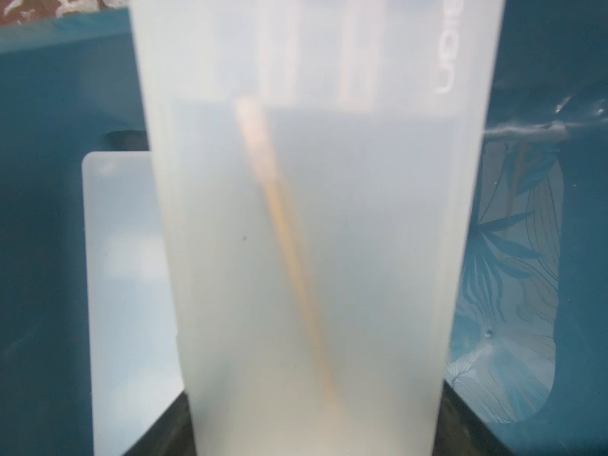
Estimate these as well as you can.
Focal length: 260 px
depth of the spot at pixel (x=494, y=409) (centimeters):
14
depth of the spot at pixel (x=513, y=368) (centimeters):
14
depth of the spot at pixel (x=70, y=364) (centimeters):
14
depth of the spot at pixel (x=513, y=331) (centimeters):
13
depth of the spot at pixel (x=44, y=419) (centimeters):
14
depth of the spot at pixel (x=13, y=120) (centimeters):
10
